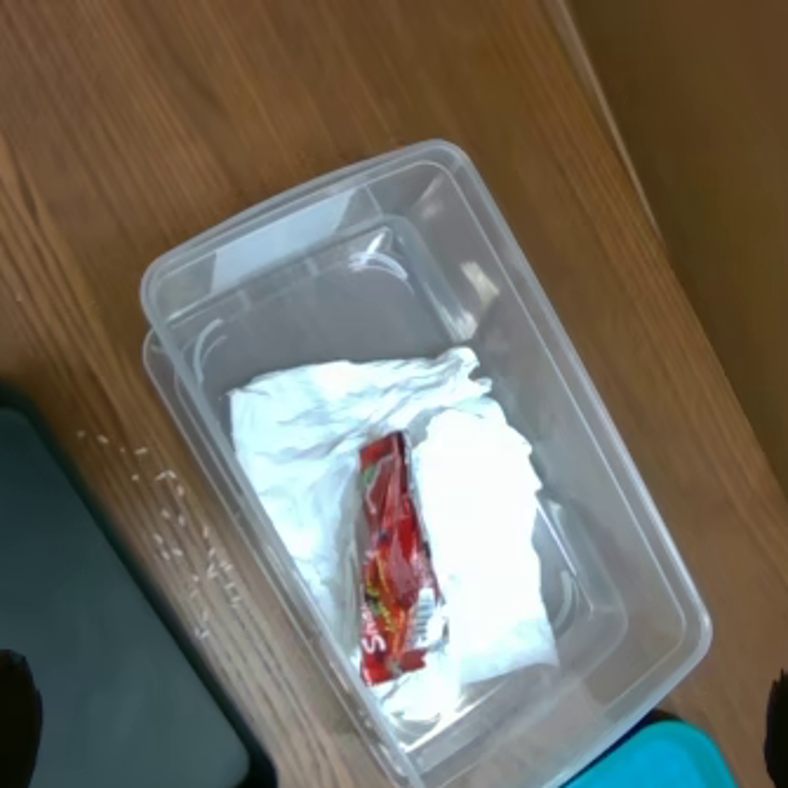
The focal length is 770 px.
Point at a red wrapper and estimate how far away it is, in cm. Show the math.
Position in the image: (401, 591)
Opposite edges: (402, 433), (402, 673)
Apparent span = 673 − 433 = 240 px
True span ≈ 13.0 cm
Depth = focal length × true span ÷ apparent span = 770 × 13.0 ÷ 240 = 41.7 cm
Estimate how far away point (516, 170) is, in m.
0.526
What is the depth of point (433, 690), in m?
0.441
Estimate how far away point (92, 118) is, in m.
0.438
